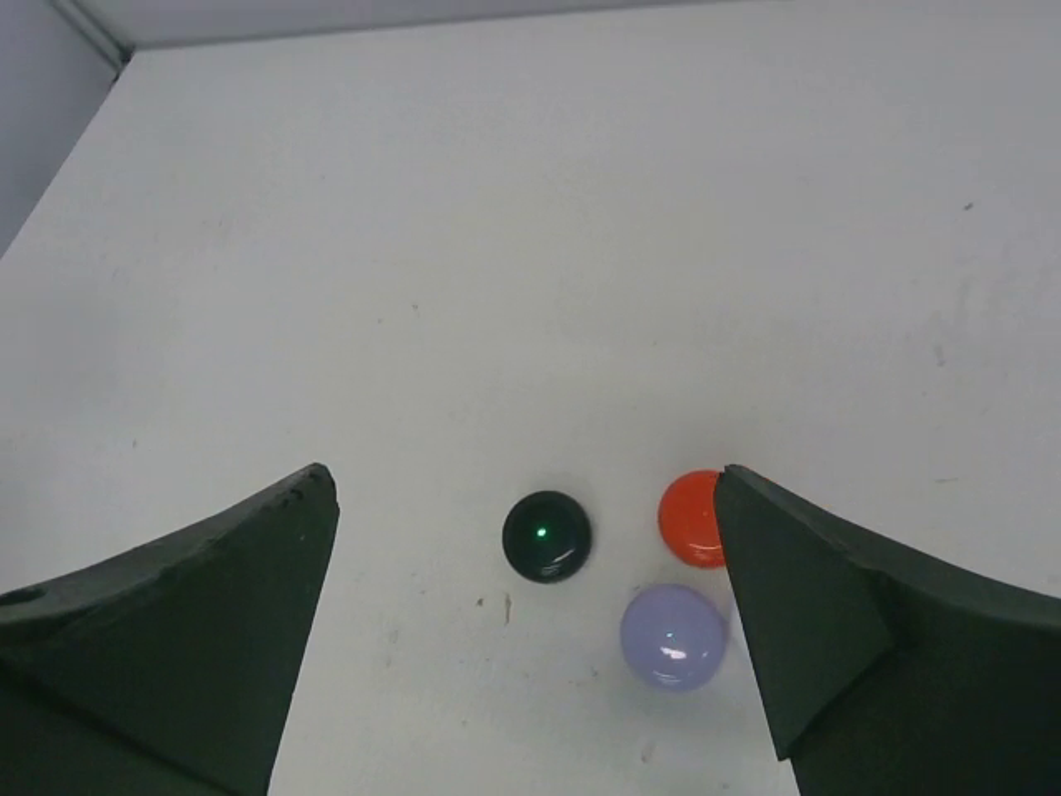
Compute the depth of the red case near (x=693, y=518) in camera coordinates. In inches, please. 12.5 in
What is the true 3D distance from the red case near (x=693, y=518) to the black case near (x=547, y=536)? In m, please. 0.073 m
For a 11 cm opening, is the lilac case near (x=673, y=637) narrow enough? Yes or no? yes
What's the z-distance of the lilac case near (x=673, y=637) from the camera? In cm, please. 29.8 cm
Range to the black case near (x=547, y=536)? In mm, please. 329 mm
